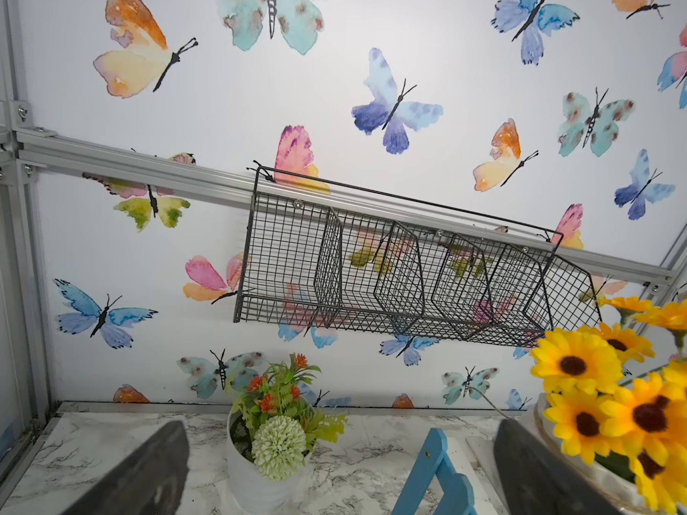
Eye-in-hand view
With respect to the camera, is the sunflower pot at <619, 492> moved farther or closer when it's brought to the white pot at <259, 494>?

farther

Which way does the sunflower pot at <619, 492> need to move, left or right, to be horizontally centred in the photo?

left

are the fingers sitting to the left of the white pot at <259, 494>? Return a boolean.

false

